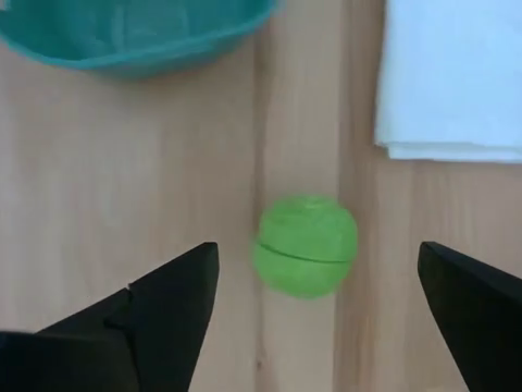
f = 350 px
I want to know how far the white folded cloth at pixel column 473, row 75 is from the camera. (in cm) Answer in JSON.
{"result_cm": 18.1}
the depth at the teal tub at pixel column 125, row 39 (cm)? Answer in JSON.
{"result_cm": 17.1}
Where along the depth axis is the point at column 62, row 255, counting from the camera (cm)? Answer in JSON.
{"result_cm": 17.9}
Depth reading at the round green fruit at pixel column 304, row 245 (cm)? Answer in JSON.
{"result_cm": 15.4}
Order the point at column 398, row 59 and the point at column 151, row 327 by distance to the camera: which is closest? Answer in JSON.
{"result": "point at column 151, row 327"}
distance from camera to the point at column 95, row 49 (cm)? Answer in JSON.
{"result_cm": 16.9}
